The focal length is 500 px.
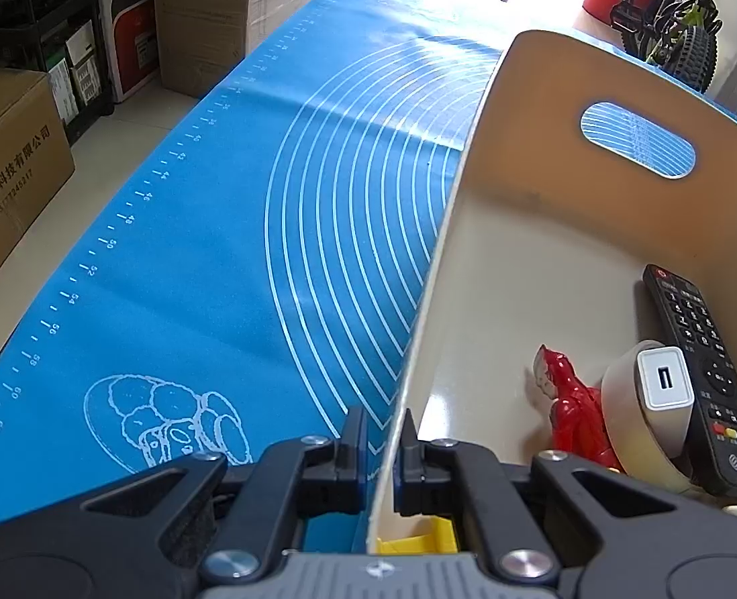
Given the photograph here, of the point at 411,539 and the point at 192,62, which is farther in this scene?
the point at 192,62

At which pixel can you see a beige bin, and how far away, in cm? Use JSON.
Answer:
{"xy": [515, 263], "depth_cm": 29.8}

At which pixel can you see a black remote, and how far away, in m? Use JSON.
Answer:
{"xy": [707, 377], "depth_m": 0.219}

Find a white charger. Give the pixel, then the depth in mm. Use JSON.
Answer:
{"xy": [663, 381], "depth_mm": 203}

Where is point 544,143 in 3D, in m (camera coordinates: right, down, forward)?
(0.112, -0.100, 0.295)

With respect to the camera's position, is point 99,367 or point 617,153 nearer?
point 99,367

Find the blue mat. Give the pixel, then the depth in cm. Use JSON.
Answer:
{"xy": [220, 237], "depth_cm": 28.0}

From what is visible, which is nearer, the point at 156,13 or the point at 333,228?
the point at 333,228

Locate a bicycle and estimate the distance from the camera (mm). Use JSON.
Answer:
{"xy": [683, 9], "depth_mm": 806}

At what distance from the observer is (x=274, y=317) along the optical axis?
10.10 inches

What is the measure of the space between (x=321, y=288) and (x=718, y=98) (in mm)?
1628

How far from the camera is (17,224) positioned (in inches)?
30.08

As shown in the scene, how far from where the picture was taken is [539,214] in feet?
1.065

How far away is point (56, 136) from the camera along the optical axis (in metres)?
0.790

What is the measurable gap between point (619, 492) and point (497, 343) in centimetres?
19.2

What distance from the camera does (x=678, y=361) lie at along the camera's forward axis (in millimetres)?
209

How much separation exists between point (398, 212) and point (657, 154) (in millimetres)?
291

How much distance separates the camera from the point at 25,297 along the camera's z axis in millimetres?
733

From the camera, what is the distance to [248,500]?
75 mm

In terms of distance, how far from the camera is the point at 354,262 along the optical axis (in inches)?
11.17

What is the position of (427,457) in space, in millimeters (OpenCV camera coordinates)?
(12, 33, 102)

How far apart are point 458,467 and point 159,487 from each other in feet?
0.182
